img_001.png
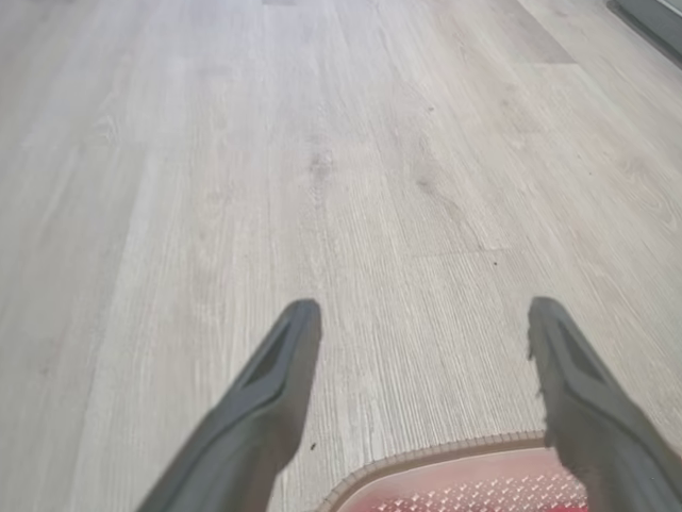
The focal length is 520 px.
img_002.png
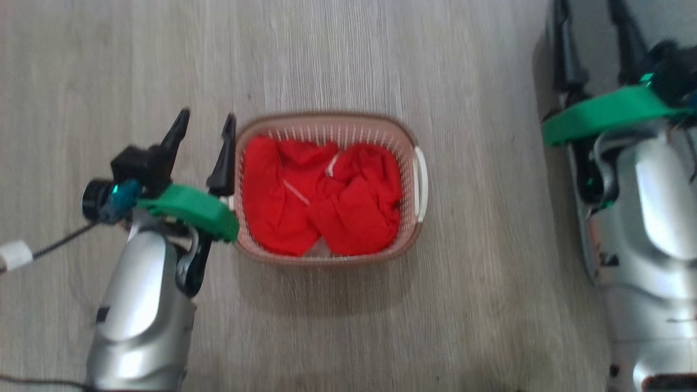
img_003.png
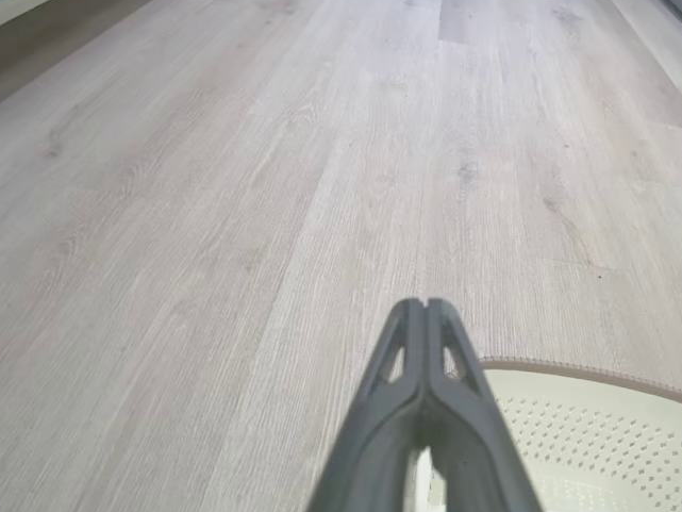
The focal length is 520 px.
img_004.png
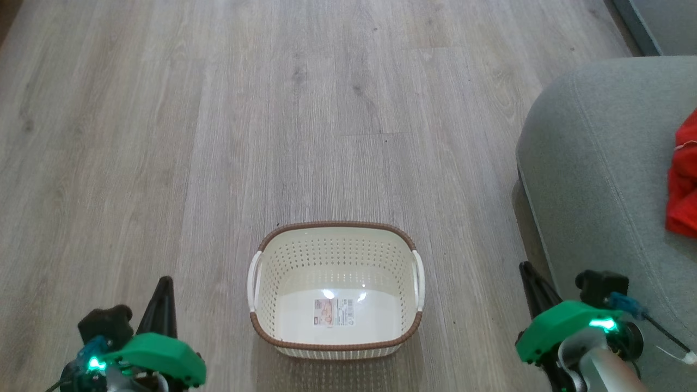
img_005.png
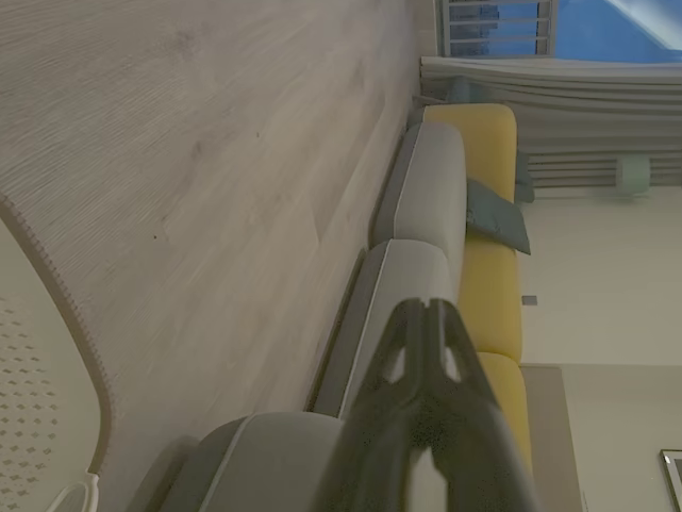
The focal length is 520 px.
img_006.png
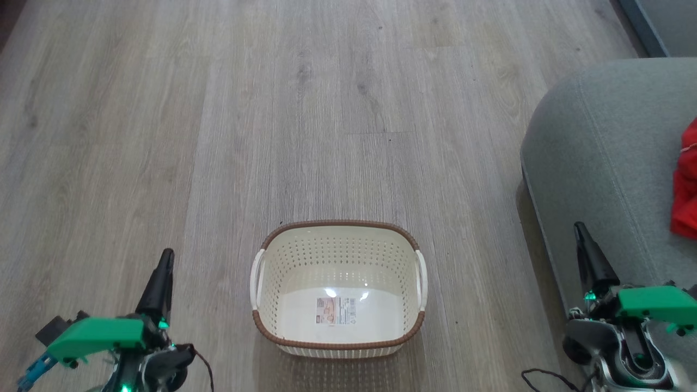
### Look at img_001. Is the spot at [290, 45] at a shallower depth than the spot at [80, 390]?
nope

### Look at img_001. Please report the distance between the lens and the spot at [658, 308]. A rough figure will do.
65cm

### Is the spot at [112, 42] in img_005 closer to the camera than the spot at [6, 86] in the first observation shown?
yep

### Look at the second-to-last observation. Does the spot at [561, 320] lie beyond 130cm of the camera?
yep

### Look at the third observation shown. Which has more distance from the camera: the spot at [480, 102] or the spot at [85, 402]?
the spot at [480, 102]

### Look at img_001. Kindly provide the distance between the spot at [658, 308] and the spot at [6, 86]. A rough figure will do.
118cm

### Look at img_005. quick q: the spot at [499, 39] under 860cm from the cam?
yep

